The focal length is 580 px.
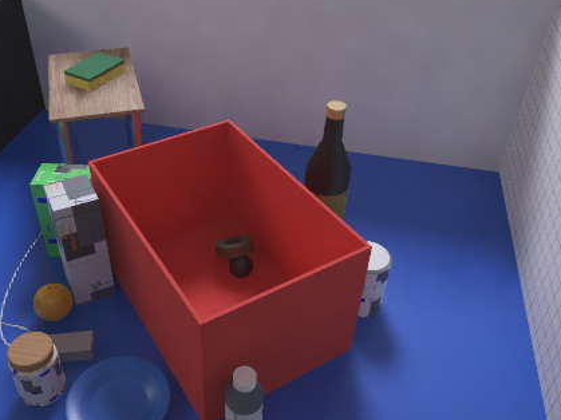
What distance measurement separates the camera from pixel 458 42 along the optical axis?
3.843 ft

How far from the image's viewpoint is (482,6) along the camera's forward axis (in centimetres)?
112.1

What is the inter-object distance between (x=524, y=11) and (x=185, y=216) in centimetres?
74.3

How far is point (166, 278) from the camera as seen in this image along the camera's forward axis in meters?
0.72

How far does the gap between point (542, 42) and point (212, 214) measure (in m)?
0.72

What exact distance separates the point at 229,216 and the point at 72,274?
0.34m

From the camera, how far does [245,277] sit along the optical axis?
102.6 cm

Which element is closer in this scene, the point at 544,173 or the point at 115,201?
the point at 115,201

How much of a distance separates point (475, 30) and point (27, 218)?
955 mm

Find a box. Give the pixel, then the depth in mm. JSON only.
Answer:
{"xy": [81, 237], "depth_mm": 875}

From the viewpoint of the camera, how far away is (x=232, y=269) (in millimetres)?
1001

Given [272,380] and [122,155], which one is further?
[122,155]

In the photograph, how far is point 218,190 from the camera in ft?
3.60

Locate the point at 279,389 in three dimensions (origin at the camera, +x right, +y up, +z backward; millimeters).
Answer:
(-3, -265, -860)

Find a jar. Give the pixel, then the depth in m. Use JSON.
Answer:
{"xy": [36, 368], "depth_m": 0.758}

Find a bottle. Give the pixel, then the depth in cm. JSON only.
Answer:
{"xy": [244, 405], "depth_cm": 73.7}

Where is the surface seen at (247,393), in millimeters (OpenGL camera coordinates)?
(-43, -232, -734)

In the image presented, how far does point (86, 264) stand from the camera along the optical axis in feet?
2.99

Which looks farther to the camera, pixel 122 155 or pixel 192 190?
pixel 192 190

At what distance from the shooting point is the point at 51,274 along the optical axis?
1.00 m

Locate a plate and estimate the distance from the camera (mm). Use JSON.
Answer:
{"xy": [117, 401], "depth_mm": 821}
